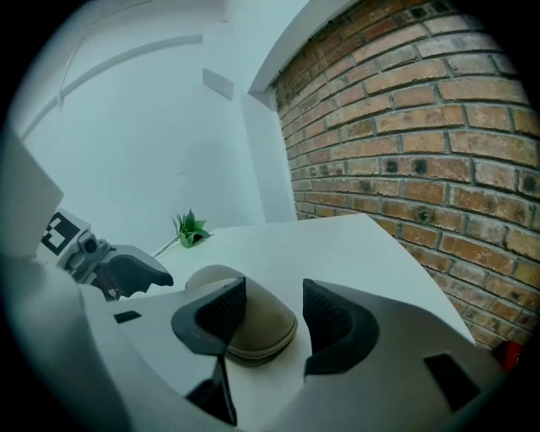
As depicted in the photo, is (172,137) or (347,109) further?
(172,137)

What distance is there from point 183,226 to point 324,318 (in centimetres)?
51.1

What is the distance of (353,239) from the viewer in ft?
0.86

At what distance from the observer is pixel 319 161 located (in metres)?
0.49

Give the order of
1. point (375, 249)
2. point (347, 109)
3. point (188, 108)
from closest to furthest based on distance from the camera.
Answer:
point (375, 249)
point (347, 109)
point (188, 108)

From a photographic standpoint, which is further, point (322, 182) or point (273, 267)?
point (322, 182)

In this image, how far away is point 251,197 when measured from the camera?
0.75 meters

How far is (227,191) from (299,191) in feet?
1.35

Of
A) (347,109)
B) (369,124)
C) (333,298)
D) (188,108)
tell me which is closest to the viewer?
(333,298)

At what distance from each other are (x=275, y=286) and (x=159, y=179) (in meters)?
0.77

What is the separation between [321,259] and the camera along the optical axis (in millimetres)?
229

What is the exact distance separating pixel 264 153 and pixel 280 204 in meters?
0.29

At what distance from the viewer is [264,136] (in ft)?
2.03

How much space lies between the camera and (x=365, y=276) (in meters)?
0.16

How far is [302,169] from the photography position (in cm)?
59.2

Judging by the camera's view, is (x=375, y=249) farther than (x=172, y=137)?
No

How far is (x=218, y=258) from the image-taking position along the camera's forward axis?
11.87 inches

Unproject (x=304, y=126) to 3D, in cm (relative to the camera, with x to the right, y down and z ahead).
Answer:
(14.7, -39.2, 48.7)

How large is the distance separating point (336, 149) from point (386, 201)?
0.794 feet

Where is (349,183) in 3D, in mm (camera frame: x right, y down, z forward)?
(273, -108, 394)

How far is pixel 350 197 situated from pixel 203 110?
882 millimetres

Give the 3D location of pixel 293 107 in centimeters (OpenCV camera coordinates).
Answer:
(10.6, -50.9, 49.5)

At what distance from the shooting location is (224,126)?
63.4 cm
